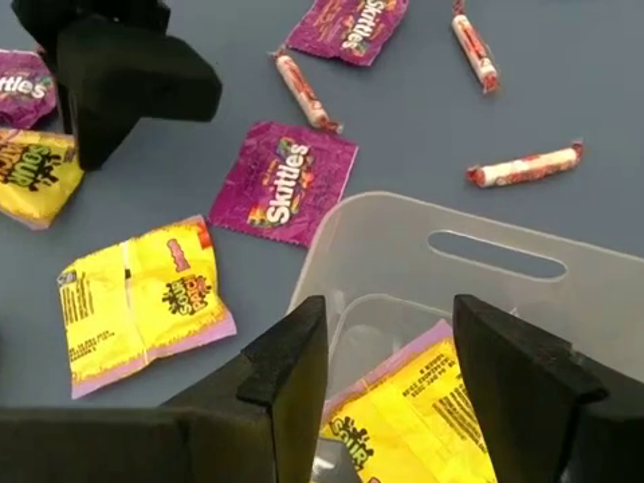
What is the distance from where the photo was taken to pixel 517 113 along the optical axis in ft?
0.950

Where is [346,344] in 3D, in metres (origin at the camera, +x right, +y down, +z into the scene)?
(0.013, 0.053, 0.223)

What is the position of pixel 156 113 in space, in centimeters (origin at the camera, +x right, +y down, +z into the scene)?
(-7.3, -5.7, 19.7)

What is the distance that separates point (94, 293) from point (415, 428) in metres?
0.175

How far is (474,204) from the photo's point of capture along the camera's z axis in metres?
0.258

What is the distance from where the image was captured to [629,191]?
25.7cm

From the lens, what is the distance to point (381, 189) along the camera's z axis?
0.265m

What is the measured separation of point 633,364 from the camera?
6.52 inches

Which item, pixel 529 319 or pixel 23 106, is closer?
pixel 529 319

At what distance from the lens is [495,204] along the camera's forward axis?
10.13 inches

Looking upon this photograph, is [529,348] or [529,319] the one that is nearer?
[529,348]

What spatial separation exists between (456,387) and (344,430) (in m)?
0.049

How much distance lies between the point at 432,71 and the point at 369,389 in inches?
9.20

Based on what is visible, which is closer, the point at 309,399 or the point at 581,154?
the point at 309,399

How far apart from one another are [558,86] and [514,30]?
64 mm

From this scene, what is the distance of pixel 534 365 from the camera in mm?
66

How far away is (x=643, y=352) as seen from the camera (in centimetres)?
16.1

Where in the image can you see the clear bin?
(613, 290)
